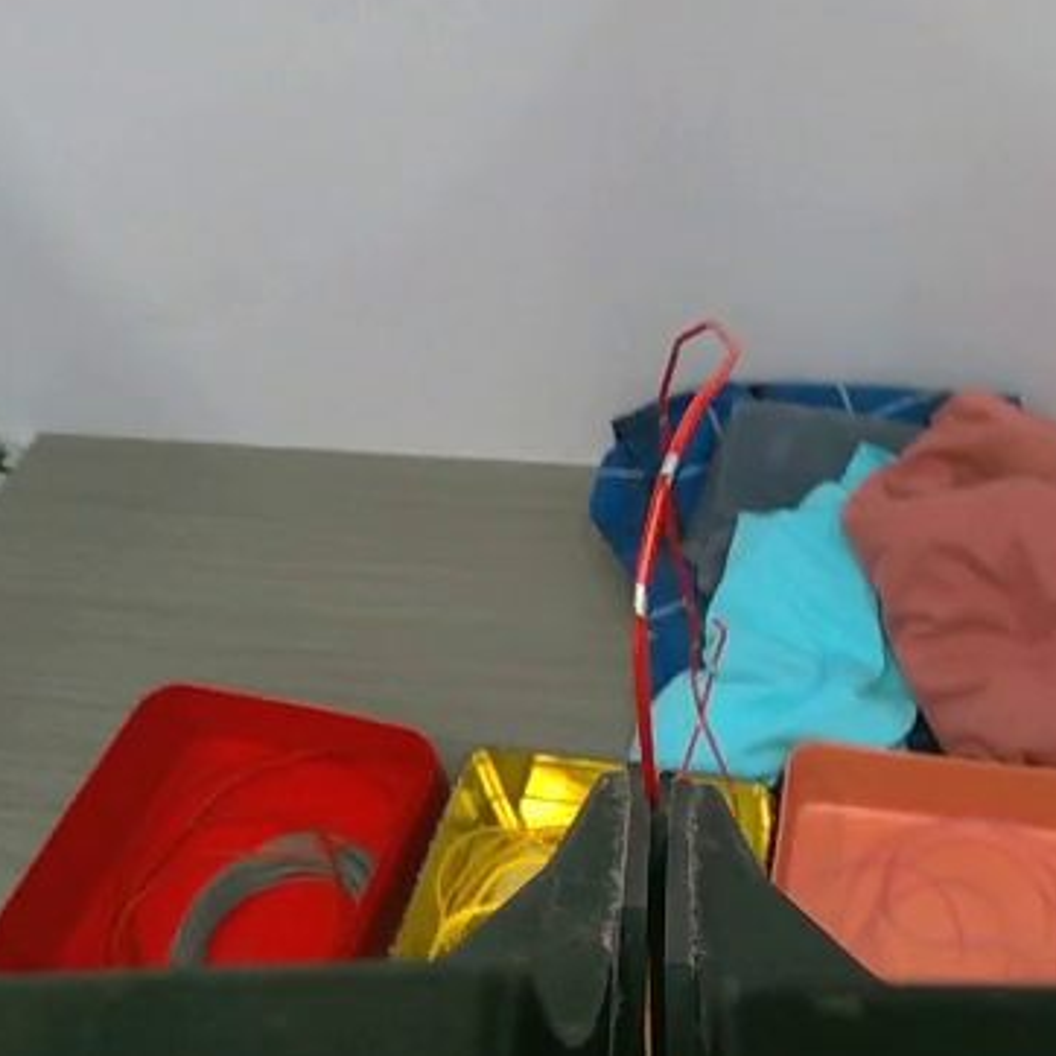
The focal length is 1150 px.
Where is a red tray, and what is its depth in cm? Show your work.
Pixel: (205, 777)
Edge pixels: (54, 831), (436, 816)
Size in the image = sqrt((436 - 54)^2 + (831 - 816)^2) = 382 px
Actual size ≈ 20.3 cm
Distance = focal length * actual size / size in the image = 1150 * 20.3 / 382 = 61.1 cm
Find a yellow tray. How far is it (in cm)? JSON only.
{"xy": [517, 800], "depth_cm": 62.5}
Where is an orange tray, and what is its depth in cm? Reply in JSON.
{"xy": [952, 867], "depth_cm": 60.0}
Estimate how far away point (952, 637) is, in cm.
58.8
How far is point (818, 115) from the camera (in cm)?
58.1
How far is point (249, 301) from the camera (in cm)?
74.8
